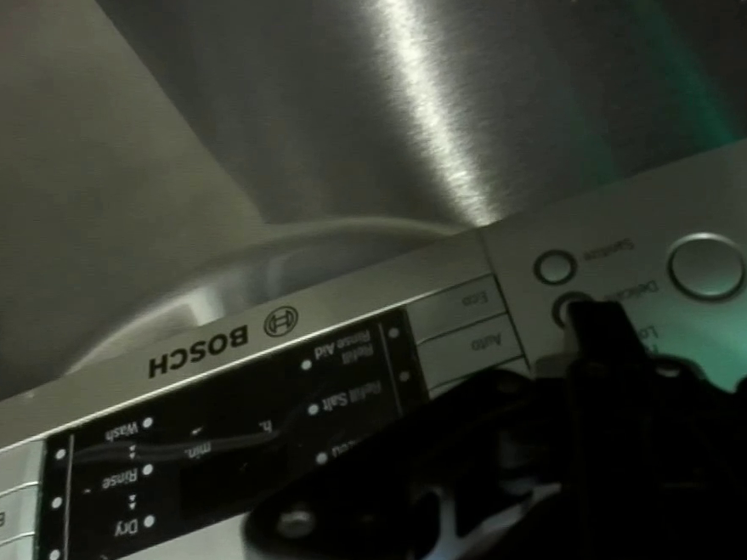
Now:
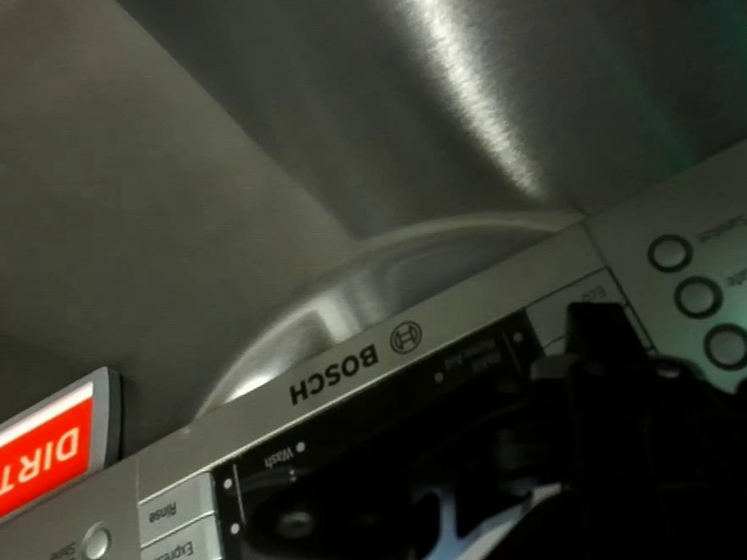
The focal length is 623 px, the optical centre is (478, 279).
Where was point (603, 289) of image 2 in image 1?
[486, 294]
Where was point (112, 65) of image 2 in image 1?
[57, 37]
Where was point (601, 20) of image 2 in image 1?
[536, 55]
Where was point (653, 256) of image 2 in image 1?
[539, 268]
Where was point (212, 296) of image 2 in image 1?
[100, 268]
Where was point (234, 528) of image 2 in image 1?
[55, 502]
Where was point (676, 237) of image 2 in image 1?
[564, 253]
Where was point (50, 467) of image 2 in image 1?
out of view
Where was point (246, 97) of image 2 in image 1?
[183, 83]
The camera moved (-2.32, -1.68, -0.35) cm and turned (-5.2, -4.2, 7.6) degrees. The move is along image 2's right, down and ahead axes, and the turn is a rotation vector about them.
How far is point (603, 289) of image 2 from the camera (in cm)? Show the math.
Same point in image 1: (486, 294)
Lens distortion: small
With the camera's turn undone = (486, 294) rotated by (5.2, 4.2, -7.6) degrees = (530, 233)
Disparity in x = 530 - 603 = -73 px
Pixels from centre = 530 - 478 = 52 px
Depth = (focal length * move right - pixels from centre * move ahead) / disparity = (623 * (-2.32) - 52 * (-0.35)) / (-73) = (-1445.36 - (-18.2)) / (-73) = -1427.16 / (-73) = 19.6 cm
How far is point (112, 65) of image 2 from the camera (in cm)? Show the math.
Same point in image 1: (57, 37)
Lens distortion: small
With the camera's turn undone = (57, 37) rotated by (5.2, 4.2, -7.6) degrees = (76, 38)
Disparity in x = 76 - 112 = -36 px
Pixels from centre = 76 - 478 = -402 px
Depth = (focal length * move right - pixels from centre * move ahead) / disparity = (623 * (-2.32) - (-402) * (-0.35)) / (-36) = (-1445.36 - 140.7) / (-36) = -1586.06 / (-36) = 44.1 cm
